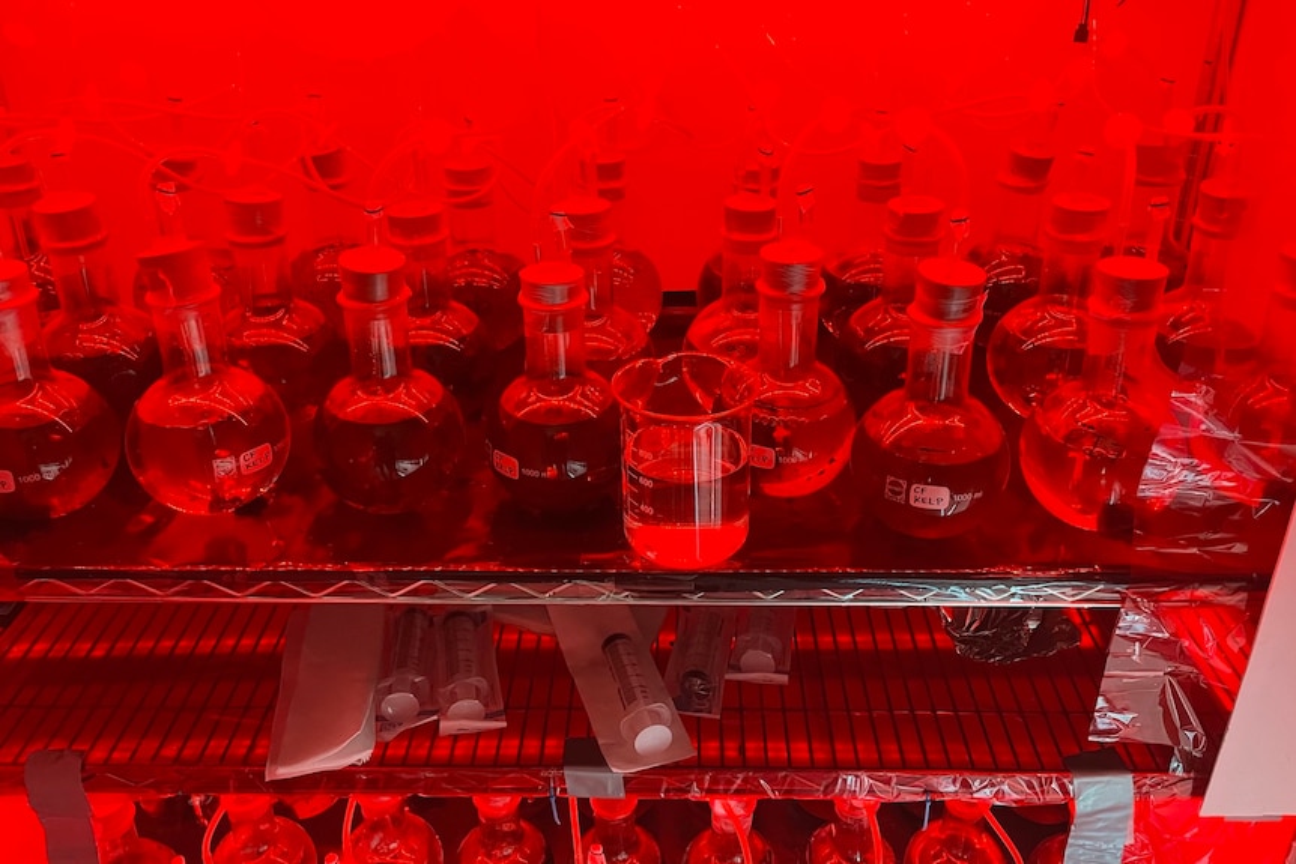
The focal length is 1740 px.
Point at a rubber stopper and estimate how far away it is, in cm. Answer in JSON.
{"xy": [1128, 284], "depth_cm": 142.7}
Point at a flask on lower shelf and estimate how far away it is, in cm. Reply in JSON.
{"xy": [935, 418], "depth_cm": 149.4}
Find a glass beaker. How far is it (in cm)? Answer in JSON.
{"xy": [686, 457], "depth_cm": 143.8}
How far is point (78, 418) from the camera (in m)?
1.518
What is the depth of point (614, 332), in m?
1.657
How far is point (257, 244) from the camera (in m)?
1.647
